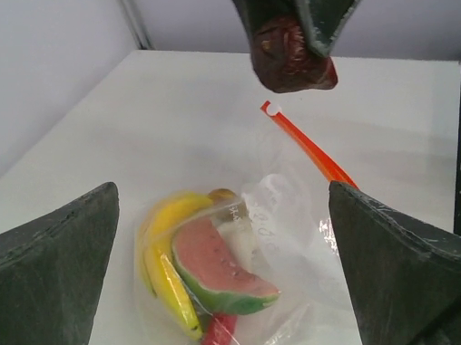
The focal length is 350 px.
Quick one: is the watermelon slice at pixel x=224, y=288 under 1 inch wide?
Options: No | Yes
No
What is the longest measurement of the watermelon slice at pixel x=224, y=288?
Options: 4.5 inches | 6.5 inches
4.5 inches
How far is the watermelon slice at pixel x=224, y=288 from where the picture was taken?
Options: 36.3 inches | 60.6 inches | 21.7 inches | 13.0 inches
13.0 inches
